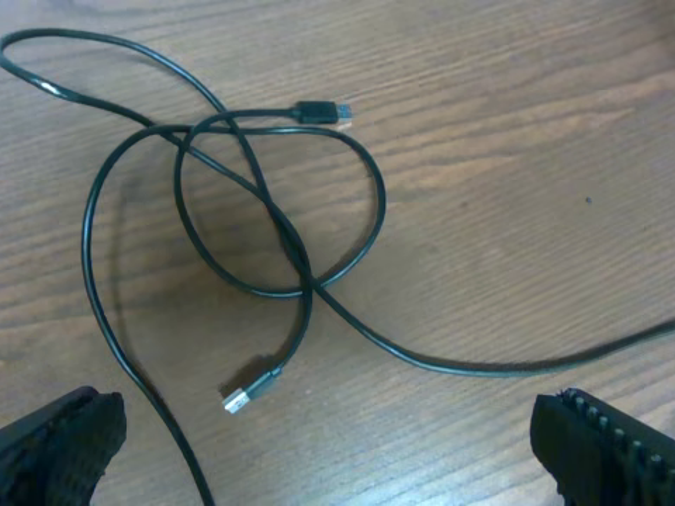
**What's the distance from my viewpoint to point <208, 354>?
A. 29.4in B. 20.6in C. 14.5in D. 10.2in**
D

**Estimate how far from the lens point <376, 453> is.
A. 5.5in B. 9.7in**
B

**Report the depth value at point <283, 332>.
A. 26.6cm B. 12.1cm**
A

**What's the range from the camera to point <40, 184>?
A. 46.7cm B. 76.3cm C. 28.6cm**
C

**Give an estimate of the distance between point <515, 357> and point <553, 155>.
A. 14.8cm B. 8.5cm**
A

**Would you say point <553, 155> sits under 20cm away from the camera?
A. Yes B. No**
B

